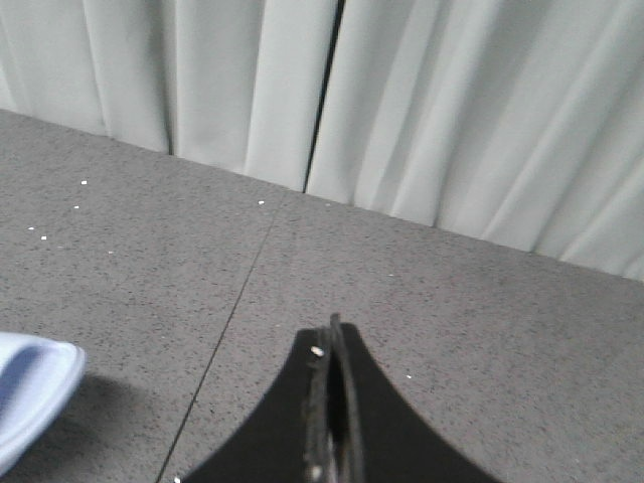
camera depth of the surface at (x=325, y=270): 0.600 metres
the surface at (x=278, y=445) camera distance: 0.069 metres
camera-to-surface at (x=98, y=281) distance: 0.531 metres
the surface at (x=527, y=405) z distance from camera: 0.511 metres
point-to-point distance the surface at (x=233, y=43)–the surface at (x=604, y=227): 0.519 metres
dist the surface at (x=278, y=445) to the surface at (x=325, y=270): 0.532 metres
